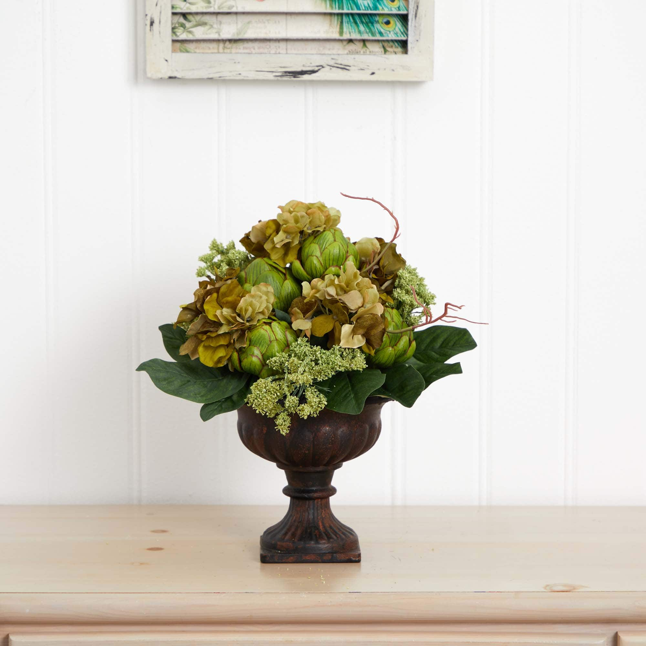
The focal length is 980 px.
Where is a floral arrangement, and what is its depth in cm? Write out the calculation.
Pixel: (307, 323)
Endpoints: (162, 336), (460, 307)
Span in pixels = √((460 - 162)² + (336 - 307)²) = 299 px
Real span ≈ 32.3 cm
Distance from the camera = focal length × real span / span in pixels = 980 × 32.3 / 299 = 105.9 cm
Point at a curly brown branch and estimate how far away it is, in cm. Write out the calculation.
Pixel: (430, 318)
Endpoints: (387, 330), (488, 323)
Span in pixels = √((488 - 387)² + (330 - 323)²) = 101 px
Real span ≈ 11.4 cm
Distance from the camera = focal length × real span / span in pixels = 980 × 11.4 / 101 = 110.6 cm
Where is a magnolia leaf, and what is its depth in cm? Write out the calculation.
Pixel: (193, 380)
Endpoints: (137, 369), (241, 386)
Span in pixels = √((241 - 137)² + (386 - 369)²) = 105 px
Real span ≈ 11.6 cm
Distance from the camera = focal length × real span / span in pixels = 980 × 11.6 / 105 = 108.3 cm
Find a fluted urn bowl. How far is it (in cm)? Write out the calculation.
Pixel: (311, 478)
Endpoints: (303, 561), (323, 410)
Span in pixels = √((323 - 303)² + (561 - 410)²) = 152 px
Real span ≈ 17.2 cm
Distance from the camera = focal length × real span / span in pixels = 980 × 17.2 / 152 = 110.9 cm
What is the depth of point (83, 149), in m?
1.397
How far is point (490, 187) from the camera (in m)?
1.410
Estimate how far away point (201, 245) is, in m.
1.407
